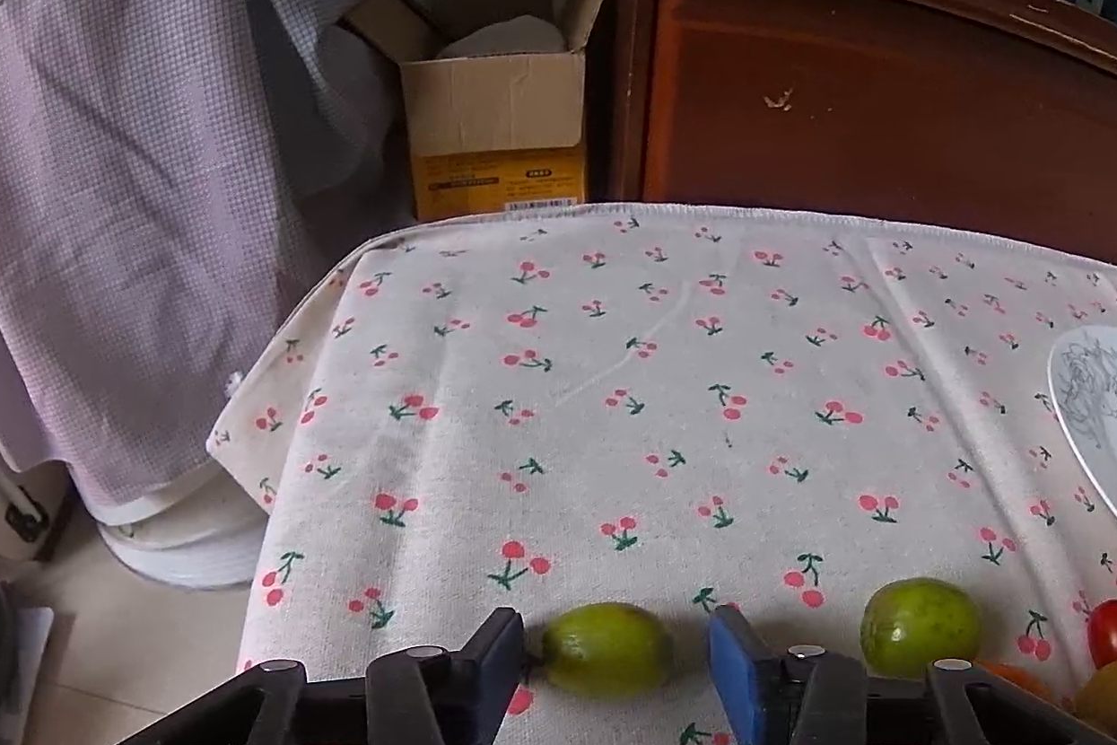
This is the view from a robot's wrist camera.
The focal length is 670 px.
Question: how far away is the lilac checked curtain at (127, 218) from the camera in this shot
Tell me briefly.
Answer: The estimated depth of the lilac checked curtain at (127, 218) from the camera is 0.32 m.

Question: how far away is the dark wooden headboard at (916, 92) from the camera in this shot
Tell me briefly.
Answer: The estimated depth of the dark wooden headboard at (916, 92) from the camera is 0.29 m.

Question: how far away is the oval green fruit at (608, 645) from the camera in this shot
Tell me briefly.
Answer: The estimated depth of the oval green fruit at (608, 645) from the camera is 0.15 m.

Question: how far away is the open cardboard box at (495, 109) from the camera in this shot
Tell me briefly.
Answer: The estimated depth of the open cardboard box at (495, 109) from the camera is 0.41 m.

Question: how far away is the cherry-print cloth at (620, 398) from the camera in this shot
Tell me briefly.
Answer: The estimated depth of the cherry-print cloth at (620, 398) from the camera is 0.24 m.

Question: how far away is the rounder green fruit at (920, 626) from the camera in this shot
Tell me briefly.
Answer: The estimated depth of the rounder green fruit at (920, 626) from the camera is 0.15 m.

